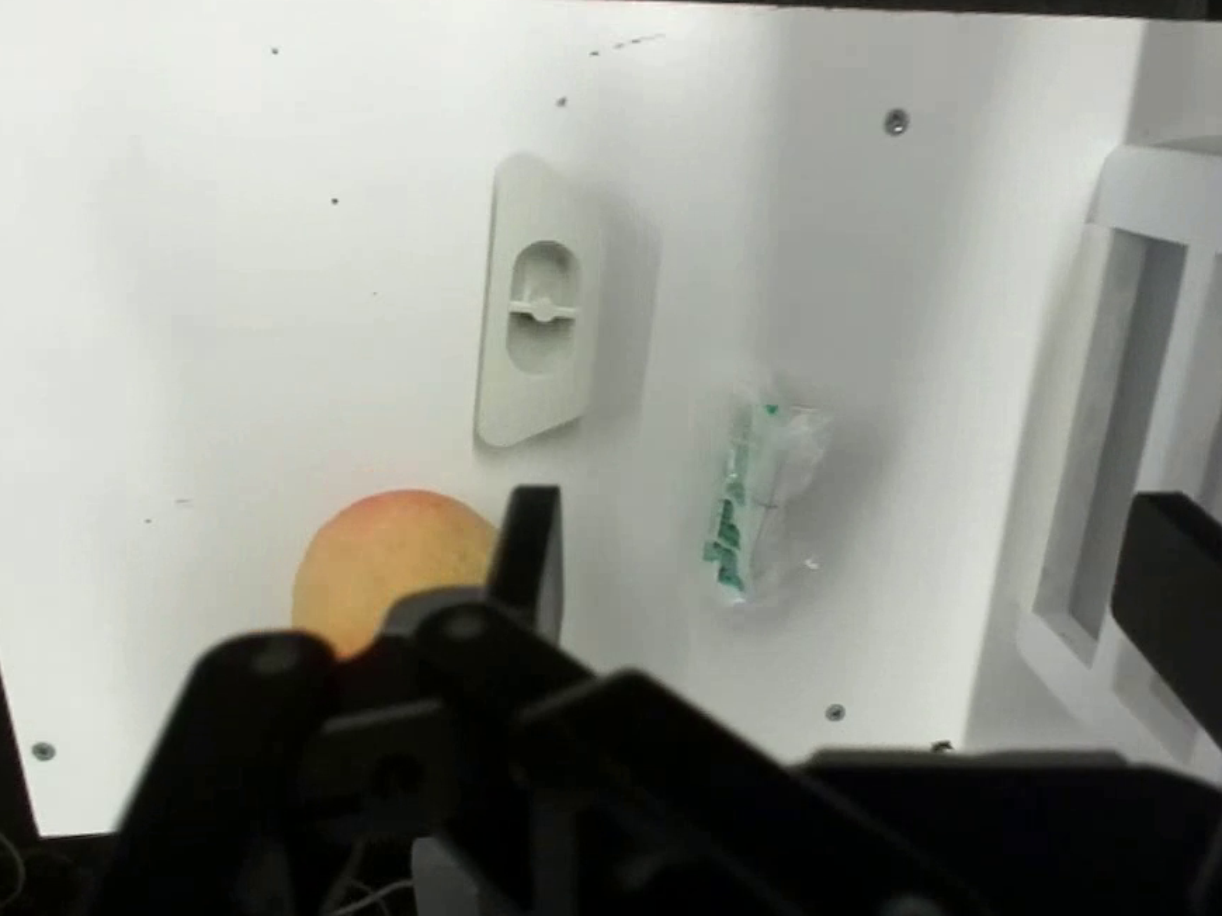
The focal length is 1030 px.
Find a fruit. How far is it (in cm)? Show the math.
Position in the image: (402, 542)
Opposite edges: (293, 613), (473, 511)
Apparent size = √((473 − 293)² + (613 − 511)²) = 207 px
Actual size ≈ 6.2 cm
Distance = focal length × actual size / apparent size = 1030 × 6.2 / 207 = 30.9 cm
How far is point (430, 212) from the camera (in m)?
0.323
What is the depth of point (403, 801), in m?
0.115
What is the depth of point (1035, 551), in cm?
38.8
